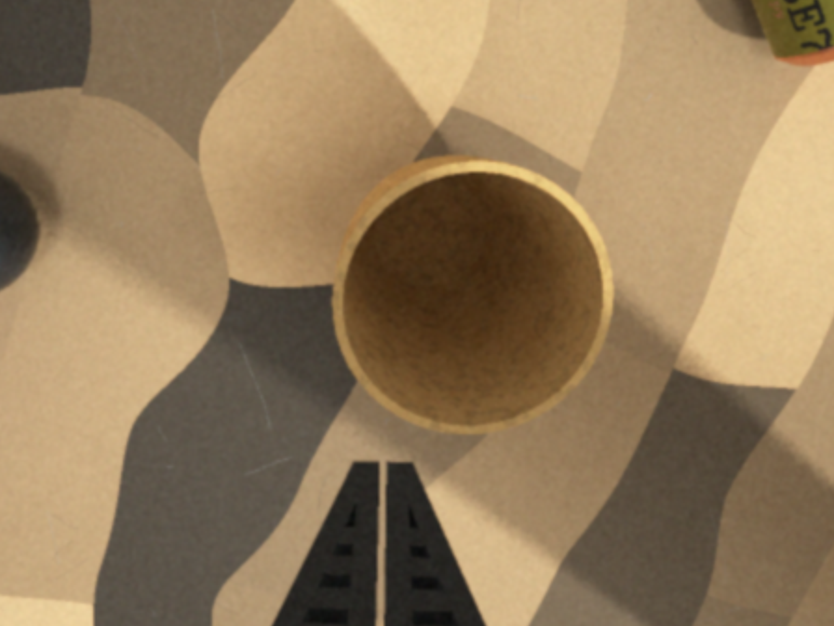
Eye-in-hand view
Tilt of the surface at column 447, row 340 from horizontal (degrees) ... 83
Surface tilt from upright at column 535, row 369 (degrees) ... 2
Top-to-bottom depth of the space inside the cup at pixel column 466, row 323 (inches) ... 3.5
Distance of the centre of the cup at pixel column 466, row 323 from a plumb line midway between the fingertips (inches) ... 1.0
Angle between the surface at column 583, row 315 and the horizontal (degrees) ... 89
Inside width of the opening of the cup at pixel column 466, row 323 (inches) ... 2.2
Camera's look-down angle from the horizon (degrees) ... 73
